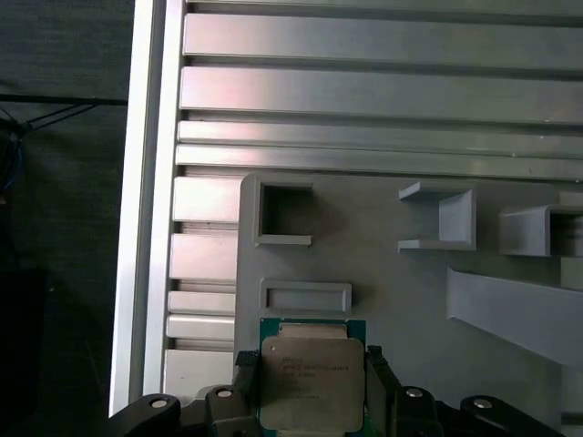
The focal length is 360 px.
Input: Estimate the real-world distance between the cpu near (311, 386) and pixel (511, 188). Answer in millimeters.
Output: 194
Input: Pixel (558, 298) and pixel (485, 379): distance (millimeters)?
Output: 124
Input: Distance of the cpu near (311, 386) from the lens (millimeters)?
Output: 147
